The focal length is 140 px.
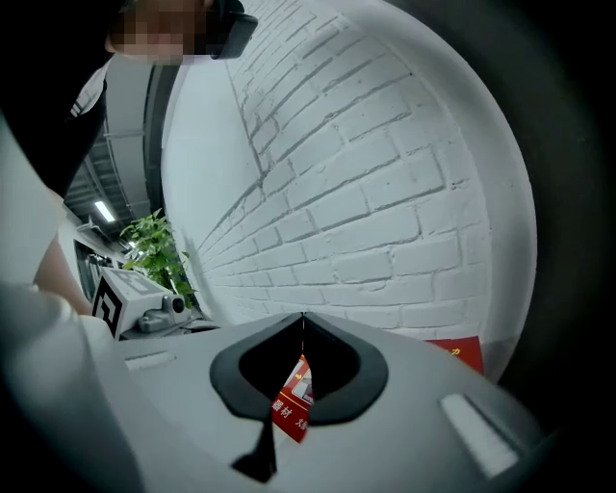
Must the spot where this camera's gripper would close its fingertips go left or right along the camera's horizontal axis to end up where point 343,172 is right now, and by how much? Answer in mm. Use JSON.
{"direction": "right", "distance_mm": 65}

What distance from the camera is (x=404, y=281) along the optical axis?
22.4 cm

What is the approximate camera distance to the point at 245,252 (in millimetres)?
481

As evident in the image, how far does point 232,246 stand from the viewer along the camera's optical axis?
0.527m

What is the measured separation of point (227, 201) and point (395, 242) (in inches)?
20.50

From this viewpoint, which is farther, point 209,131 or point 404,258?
point 209,131

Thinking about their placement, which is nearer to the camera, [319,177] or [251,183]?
[319,177]

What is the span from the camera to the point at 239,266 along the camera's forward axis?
1.769 feet

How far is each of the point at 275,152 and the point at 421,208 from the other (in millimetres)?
312

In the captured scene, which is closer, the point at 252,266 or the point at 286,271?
the point at 286,271

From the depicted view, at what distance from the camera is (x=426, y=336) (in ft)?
0.712

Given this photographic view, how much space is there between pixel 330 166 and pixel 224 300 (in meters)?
0.903

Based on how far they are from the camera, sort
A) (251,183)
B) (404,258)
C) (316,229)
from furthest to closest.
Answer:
(251,183), (316,229), (404,258)

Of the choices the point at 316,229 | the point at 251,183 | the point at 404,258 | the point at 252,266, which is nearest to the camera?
the point at 404,258

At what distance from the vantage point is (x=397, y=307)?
0.792ft

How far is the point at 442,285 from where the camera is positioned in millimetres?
183

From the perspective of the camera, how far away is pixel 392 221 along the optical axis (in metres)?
0.211

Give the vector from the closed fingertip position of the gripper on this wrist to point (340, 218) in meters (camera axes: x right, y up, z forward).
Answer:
(0.064, 0.099, 0.154)

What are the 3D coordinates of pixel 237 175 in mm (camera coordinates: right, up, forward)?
(-224, 209, 402)

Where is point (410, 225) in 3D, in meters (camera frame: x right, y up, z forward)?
(0.155, 0.026, 0.196)

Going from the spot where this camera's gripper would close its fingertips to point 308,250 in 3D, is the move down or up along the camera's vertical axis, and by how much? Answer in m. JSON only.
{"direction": "up", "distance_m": 0.035}

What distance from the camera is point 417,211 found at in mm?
185

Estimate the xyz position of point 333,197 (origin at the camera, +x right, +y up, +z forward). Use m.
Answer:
(0.044, 0.082, 0.256)

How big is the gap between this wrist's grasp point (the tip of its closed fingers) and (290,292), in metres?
0.323

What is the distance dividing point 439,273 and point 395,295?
3.45 inches

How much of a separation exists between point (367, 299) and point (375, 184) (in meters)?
0.220

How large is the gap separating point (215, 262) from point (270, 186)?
1.911ft
